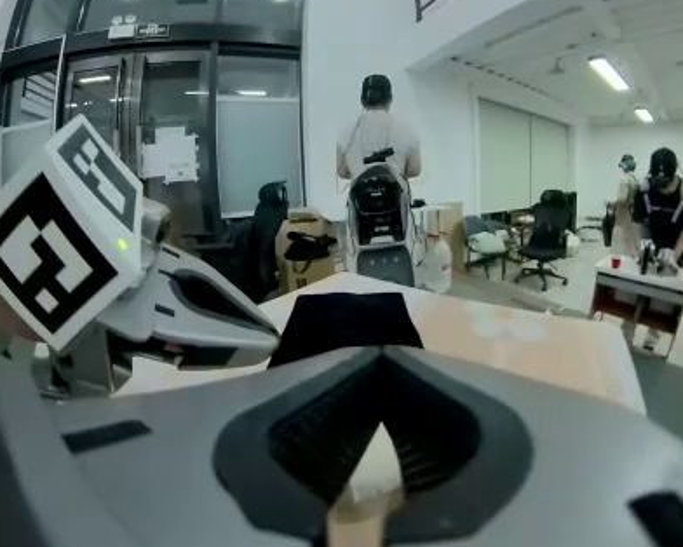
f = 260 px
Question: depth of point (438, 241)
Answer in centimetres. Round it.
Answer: Close to 218 cm.

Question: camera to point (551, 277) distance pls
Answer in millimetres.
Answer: About 2777 mm.

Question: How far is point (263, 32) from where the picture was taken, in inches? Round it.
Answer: Roughly 79 in from the viewpoint.

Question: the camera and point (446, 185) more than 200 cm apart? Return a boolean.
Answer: true

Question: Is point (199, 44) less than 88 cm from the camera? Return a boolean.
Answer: false

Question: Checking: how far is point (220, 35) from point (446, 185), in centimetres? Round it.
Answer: It's about 310 cm.

